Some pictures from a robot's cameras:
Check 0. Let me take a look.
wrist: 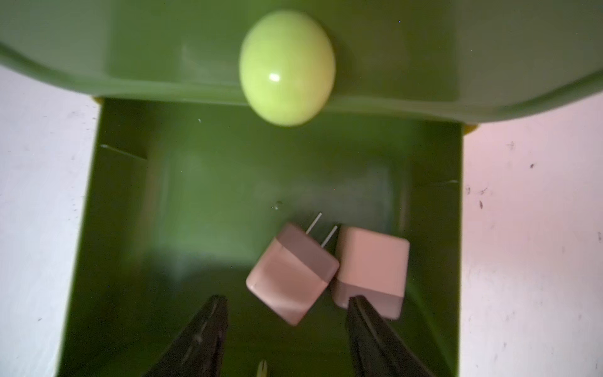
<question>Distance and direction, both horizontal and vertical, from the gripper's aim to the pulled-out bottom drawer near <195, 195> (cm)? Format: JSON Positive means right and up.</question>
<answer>{"right_cm": -7.3, "up_cm": 1.5}</answer>
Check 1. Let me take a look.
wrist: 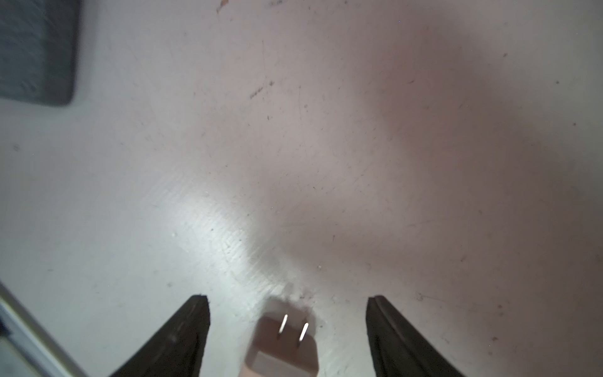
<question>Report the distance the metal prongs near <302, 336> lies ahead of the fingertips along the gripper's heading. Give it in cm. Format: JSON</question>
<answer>{"answer_cm": 1.9}</answer>
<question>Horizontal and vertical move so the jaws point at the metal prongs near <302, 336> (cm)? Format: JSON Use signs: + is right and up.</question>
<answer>{"right_cm": 0.5, "up_cm": -5.2}</answer>
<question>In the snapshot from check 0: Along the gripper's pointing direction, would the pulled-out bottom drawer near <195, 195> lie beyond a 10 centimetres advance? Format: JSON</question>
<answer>{"answer": false}</answer>
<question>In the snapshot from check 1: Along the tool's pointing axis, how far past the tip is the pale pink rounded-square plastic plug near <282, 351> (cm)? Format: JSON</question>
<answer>{"answer_cm": 0.5}</answer>
